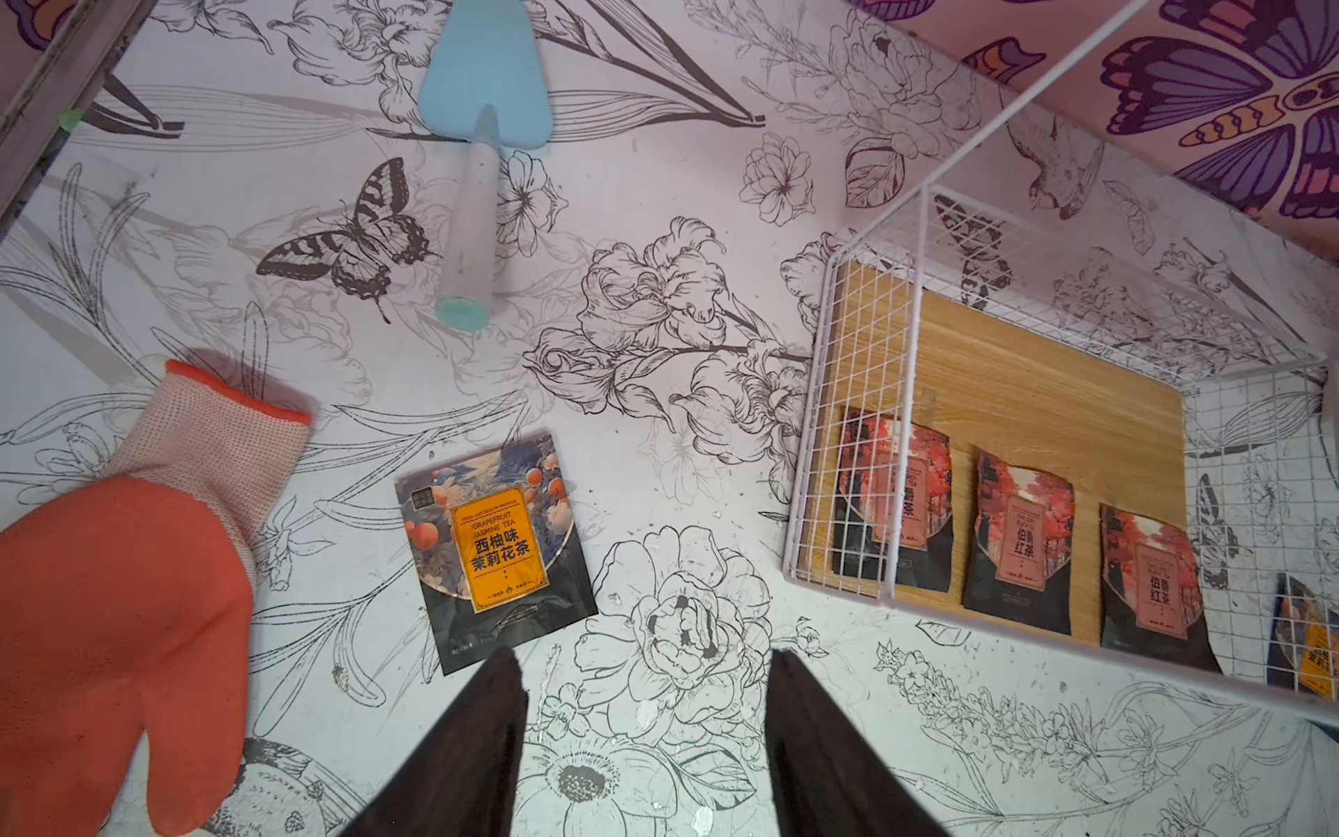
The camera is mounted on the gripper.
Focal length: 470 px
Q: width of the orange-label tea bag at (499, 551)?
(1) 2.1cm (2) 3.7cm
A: 2
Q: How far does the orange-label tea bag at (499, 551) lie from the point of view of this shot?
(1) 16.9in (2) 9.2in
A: 2
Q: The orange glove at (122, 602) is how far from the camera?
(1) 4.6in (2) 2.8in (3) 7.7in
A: 3
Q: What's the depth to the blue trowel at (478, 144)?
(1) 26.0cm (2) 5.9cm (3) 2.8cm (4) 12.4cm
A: 1
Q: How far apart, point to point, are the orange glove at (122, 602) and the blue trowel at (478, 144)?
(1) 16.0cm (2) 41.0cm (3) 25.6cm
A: 3
